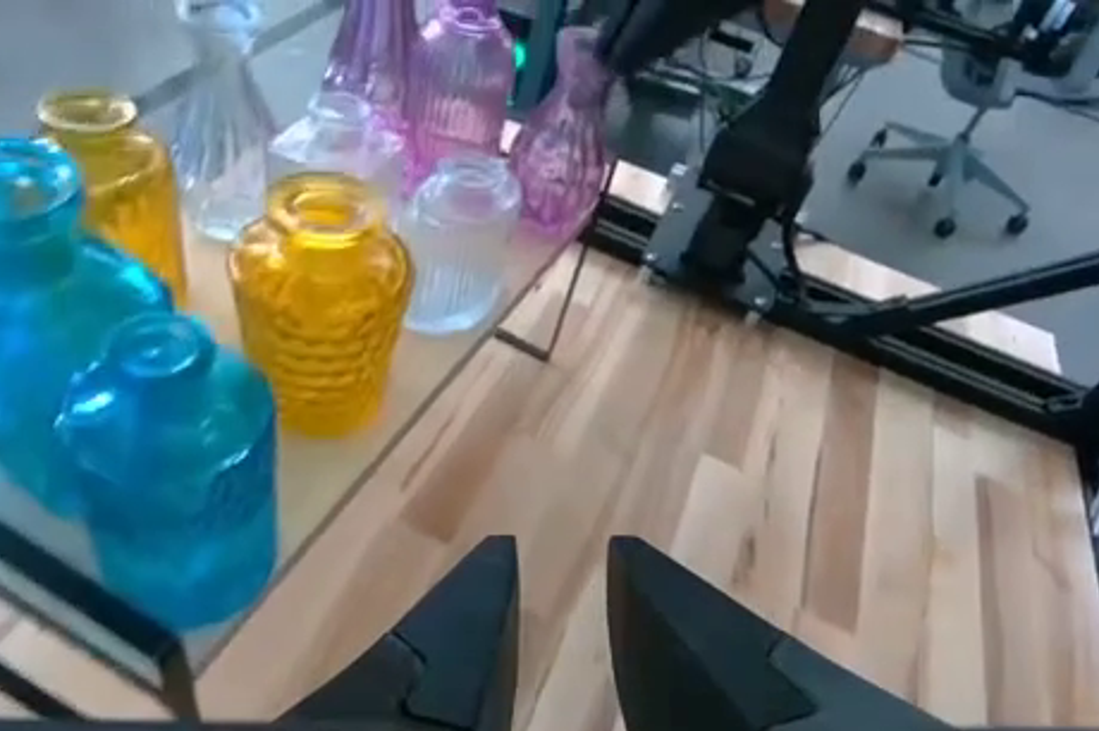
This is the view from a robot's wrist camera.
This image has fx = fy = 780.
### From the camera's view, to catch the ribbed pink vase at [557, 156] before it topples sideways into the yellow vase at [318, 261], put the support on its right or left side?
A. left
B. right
A

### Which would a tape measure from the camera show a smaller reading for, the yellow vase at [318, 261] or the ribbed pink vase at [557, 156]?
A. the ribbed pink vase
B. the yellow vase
B

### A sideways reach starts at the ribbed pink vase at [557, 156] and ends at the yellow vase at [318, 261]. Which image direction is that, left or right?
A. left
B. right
A

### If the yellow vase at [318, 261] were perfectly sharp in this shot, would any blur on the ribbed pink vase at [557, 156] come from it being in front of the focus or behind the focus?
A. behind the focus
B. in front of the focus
A

